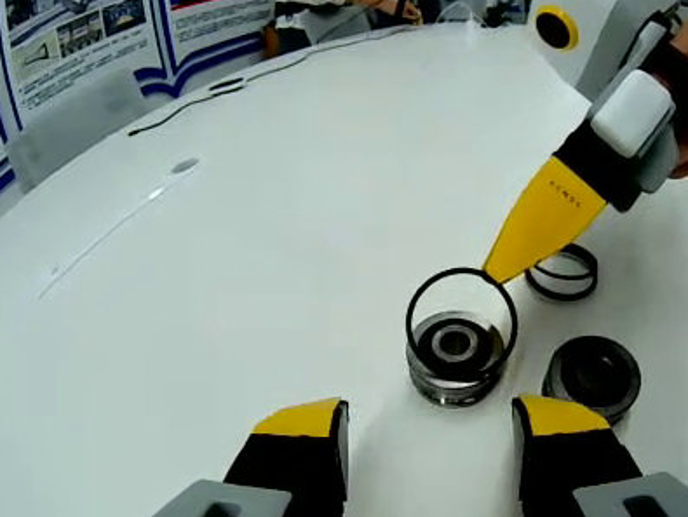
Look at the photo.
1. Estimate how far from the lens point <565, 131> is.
Around 12.9 inches.
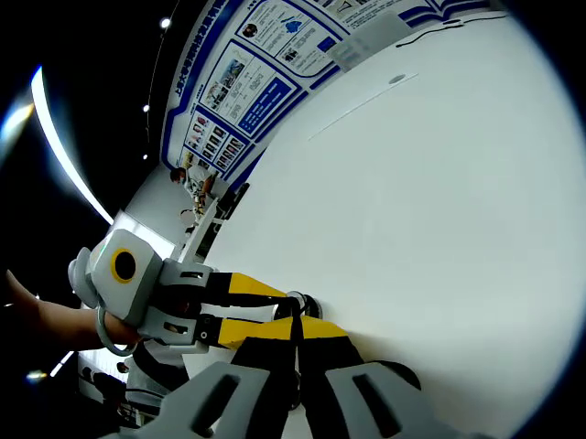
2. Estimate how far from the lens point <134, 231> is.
Around 122.3 inches.
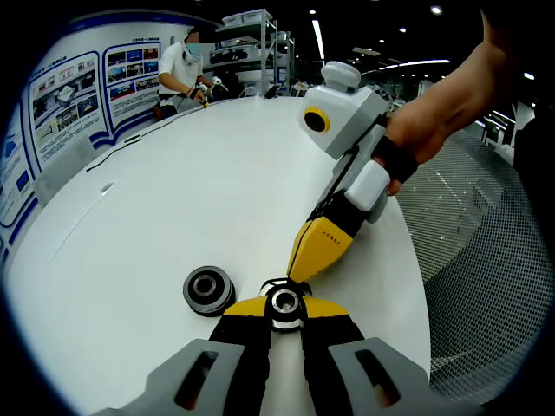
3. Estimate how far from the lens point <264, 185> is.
Around 10.5 inches.
